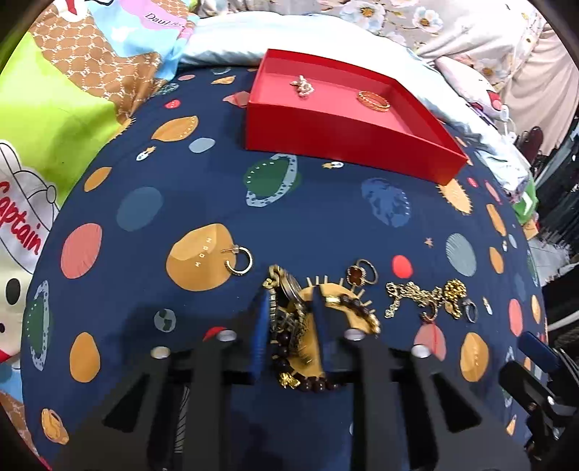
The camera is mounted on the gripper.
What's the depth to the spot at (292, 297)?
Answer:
Somewhere near 0.123 metres.
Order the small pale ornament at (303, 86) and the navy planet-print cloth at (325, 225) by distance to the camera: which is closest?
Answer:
The navy planet-print cloth is nearer the lens.
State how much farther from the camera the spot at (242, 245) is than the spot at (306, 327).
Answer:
The spot at (242, 245) sits 0.024 metres further back.
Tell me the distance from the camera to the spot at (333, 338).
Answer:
0.077 metres or so.
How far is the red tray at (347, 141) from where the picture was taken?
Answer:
0.181 metres or so.
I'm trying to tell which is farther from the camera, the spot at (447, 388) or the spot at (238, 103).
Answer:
That would be the spot at (238, 103).
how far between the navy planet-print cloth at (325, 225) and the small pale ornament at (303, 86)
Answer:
They're about 0.230 metres apart.
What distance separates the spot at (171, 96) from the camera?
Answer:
Estimated at 0.240 metres.
